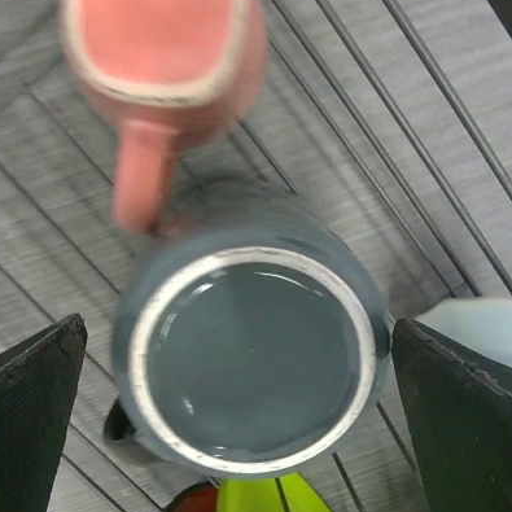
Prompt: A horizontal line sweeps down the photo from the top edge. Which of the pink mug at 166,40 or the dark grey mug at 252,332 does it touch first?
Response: The pink mug

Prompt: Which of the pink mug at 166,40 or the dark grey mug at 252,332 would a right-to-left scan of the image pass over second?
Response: The pink mug

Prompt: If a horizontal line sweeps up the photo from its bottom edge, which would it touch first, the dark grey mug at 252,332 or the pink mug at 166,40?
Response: The dark grey mug

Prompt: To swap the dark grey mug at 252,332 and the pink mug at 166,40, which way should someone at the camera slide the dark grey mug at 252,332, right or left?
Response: Left

